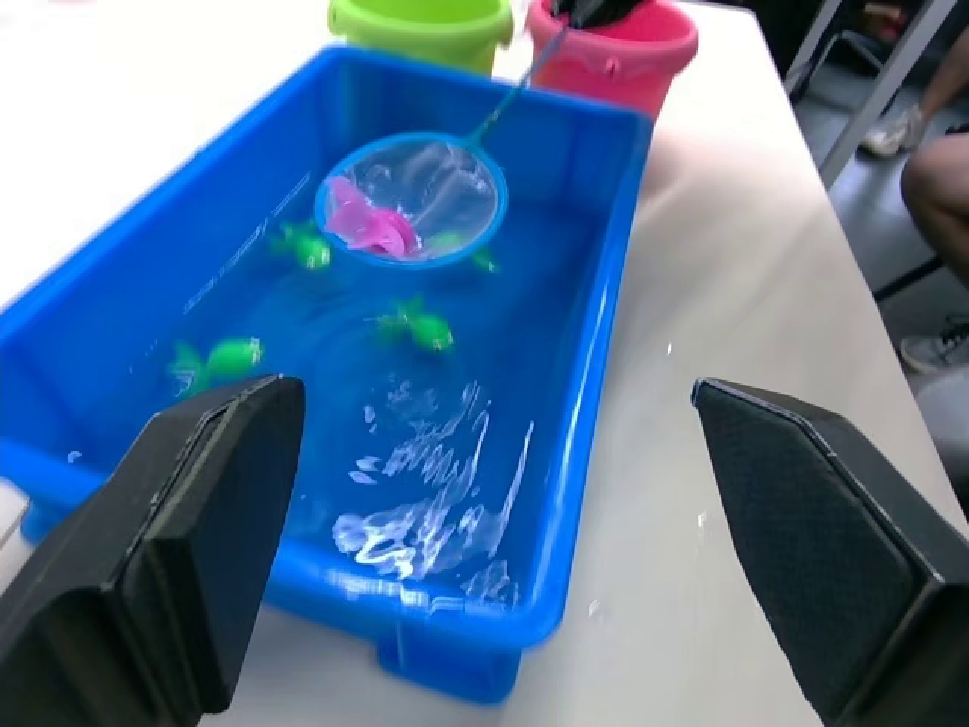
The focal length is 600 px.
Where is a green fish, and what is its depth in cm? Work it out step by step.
Position in the image: (233, 356)
Edges: (170, 369), (258, 364)
Size in the image = √((258 - 170)² + (369 - 364)²) = 88 px
Real size ≈ 3.5 cm
Depth = focal length · real size / size in the image = 600 · 3.5 / 88 = 23.9 cm
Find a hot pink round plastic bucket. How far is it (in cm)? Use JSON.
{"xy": [624, 64], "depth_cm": 32.9}
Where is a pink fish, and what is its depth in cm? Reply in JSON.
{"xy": [371, 227], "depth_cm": 25.5}
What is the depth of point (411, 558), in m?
0.208
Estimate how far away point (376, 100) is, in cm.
31.3
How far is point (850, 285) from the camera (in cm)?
38.3
